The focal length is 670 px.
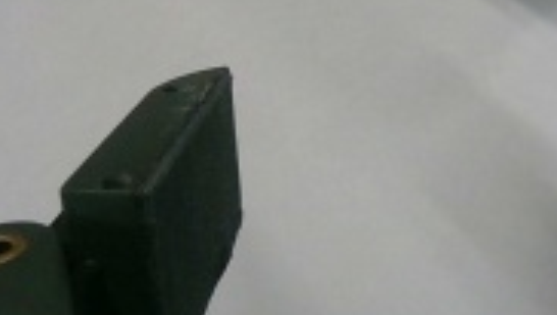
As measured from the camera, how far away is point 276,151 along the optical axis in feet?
0.574

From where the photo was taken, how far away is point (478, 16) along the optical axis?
164 mm

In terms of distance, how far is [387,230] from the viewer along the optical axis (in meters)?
0.150

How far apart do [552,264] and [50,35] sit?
0.616ft

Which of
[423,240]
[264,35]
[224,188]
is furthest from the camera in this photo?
[264,35]

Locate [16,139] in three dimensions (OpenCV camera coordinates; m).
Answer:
(-0.081, -0.006, 0.227)

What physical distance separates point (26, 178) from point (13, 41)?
0.208 ft

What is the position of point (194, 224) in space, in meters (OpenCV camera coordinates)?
(-0.010, 0.008, 0.084)

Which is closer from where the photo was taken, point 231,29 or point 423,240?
point 423,240

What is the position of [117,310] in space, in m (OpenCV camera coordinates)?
(-0.017, 0.016, 0.076)

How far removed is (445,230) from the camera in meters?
0.143

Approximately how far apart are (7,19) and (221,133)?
0.195 meters

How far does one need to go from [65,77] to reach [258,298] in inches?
4.40

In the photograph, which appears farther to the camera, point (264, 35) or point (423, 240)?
point (264, 35)

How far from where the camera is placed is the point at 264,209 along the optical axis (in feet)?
0.553

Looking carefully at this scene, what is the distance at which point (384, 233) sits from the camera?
150mm

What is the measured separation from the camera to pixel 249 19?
202mm

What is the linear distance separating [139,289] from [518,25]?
120 mm

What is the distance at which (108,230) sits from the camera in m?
0.073

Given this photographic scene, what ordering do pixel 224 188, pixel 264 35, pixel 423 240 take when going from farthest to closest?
pixel 264 35
pixel 423 240
pixel 224 188

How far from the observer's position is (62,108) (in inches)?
8.78

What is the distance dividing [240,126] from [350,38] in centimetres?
3.9
